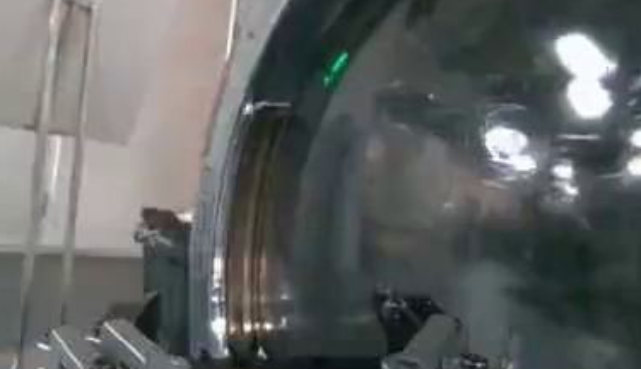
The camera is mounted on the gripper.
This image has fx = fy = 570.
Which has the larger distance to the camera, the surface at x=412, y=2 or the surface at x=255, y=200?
the surface at x=255, y=200
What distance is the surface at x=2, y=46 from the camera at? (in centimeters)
roughly 132.3 cm
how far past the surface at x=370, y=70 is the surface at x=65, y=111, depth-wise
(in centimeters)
roughly 111.2 cm
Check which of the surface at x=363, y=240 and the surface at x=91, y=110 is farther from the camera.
the surface at x=91, y=110
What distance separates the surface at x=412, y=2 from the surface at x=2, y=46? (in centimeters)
roughly 130.0 cm
